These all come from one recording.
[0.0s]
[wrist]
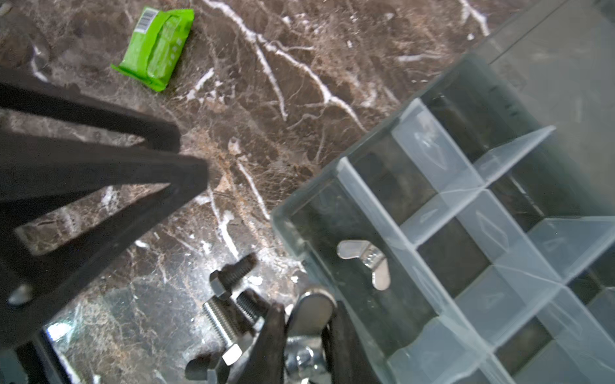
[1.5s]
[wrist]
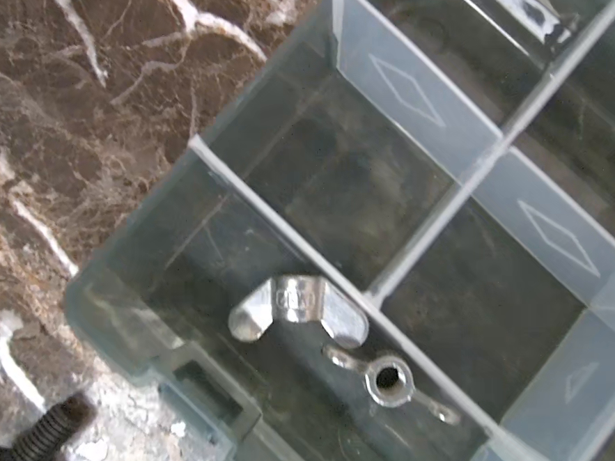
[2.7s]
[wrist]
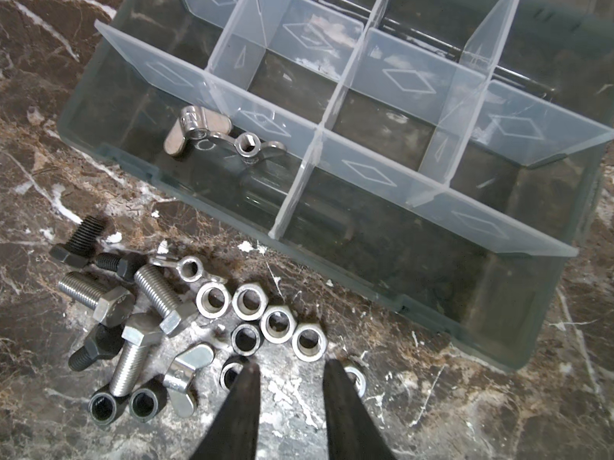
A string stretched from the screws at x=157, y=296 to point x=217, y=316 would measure 4.3 centimeters.
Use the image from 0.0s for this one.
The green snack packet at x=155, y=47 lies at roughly 20.4 centimeters from the camera.
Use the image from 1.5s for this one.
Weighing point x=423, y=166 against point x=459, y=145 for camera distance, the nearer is point x=459, y=145.
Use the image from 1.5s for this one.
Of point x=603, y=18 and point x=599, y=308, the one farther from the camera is point x=599, y=308.
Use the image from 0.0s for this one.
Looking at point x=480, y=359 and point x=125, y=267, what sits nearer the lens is point x=480, y=359.
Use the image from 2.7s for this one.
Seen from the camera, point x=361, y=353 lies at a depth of 18.8 centimeters.
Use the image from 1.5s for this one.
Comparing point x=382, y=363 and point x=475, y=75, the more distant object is point x=475, y=75.
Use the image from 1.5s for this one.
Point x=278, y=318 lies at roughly 19.4 centimeters from the camera.
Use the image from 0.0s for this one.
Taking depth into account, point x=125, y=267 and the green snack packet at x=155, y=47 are 19.4 centimeters apart.
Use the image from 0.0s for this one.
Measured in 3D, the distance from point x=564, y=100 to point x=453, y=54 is 11.2 centimeters.
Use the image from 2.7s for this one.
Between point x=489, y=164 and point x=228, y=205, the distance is 19.7 centimeters.
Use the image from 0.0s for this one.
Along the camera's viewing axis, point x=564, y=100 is 20.8 centimeters out.
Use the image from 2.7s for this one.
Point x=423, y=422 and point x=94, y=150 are 27.1 centimeters apart.
